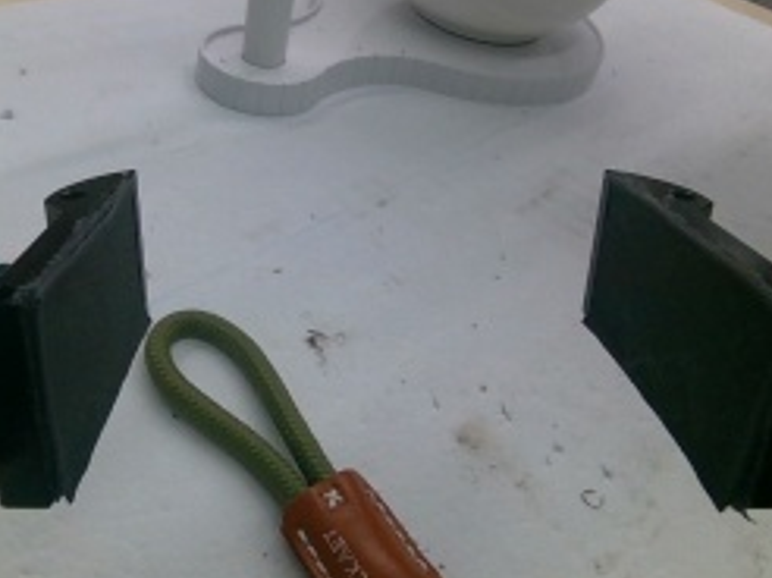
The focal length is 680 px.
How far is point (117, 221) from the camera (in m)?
0.095
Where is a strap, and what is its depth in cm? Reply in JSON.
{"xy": [287, 475], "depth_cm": 16.2}
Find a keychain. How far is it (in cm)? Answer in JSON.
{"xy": [343, 532], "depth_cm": 14.7}
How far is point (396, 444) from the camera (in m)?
0.180
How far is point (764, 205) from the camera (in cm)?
30.7
